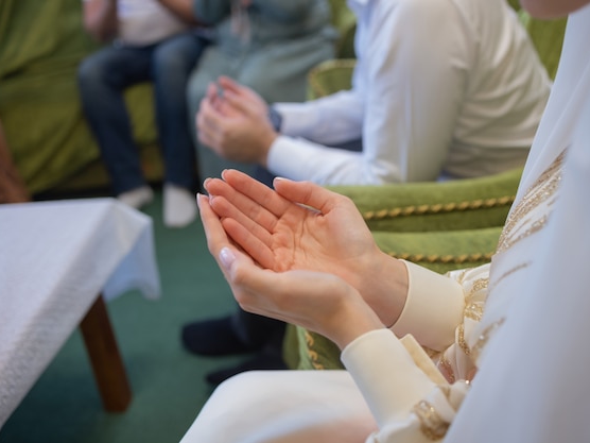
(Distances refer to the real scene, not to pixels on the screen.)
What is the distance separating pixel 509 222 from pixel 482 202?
391 mm

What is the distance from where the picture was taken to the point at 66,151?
2.40 metres

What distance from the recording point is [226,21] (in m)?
2.29

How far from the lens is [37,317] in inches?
39.4

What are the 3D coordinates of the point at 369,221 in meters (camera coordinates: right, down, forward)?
(0.12, 0.00, 1.03)

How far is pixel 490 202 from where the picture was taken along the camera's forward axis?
3.44 feet

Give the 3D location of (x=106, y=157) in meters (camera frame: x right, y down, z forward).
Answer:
(-0.69, -0.23, 2.35)

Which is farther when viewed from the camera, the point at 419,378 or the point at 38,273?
the point at 38,273

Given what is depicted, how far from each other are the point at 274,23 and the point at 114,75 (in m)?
0.63

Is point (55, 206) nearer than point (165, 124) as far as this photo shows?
Yes

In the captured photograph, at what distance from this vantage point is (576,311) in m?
0.46

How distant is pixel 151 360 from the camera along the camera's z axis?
5.32 ft

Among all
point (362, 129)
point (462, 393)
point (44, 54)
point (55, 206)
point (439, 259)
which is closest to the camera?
point (462, 393)

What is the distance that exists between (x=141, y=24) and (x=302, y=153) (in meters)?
1.38

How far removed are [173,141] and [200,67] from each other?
0.95 ft

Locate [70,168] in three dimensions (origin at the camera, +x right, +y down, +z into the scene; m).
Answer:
(-0.85, -0.20, 2.43)

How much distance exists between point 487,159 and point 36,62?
1964 mm

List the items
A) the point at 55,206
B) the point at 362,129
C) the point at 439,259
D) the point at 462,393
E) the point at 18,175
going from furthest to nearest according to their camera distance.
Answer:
the point at 18,175 > the point at 362,129 > the point at 55,206 > the point at 439,259 > the point at 462,393

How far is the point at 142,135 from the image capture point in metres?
2.42

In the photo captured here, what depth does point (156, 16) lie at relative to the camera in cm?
239

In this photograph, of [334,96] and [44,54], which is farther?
[44,54]

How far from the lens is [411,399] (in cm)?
55

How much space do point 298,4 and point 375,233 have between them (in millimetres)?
1377
